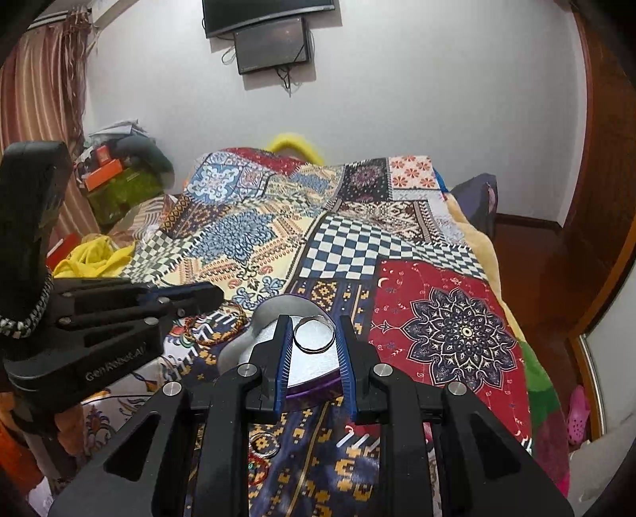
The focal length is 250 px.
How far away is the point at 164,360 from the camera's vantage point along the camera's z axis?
0.193 metres

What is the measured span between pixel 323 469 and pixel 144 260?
50.2cm

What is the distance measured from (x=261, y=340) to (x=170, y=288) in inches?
3.46

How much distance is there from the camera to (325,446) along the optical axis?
0.417ft

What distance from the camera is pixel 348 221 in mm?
361

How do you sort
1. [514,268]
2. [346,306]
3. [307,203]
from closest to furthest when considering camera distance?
[346,306] → [307,203] → [514,268]

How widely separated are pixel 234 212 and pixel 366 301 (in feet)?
0.888

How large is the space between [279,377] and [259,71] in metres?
1.473

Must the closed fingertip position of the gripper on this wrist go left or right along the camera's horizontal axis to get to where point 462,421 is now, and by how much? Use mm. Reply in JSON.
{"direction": "right", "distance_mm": 41}

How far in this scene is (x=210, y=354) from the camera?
8.09 inches

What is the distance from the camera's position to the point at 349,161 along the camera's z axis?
131.3 centimetres

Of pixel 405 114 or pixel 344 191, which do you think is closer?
pixel 344 191

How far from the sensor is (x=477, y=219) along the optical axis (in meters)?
1.044

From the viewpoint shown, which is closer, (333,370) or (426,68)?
(333,370)

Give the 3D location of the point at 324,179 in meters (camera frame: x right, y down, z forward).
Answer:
(0.045, -0.245, 0.689)

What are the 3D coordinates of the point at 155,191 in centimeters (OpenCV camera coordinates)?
(-112.4, -52.2, 147.9)

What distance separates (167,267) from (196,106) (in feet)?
4.679

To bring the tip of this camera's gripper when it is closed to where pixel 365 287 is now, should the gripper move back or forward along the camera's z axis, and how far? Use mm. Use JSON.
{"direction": "forward", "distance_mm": 119}

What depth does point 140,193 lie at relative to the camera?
1.337 meters

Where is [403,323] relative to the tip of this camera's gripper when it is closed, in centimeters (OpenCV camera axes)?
(8.3, 1.7, 7.5)

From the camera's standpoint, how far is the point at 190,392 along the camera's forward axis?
67 mm

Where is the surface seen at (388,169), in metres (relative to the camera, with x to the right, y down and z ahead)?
(0.216, -0.256, 0.614)

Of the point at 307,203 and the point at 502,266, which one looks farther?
the point at 502,266

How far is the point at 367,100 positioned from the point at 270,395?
138.2 cm

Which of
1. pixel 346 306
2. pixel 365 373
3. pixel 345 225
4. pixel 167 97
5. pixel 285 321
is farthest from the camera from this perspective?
pixel 167 97

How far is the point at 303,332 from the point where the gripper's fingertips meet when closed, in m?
0.062

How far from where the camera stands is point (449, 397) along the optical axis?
5.8 cm
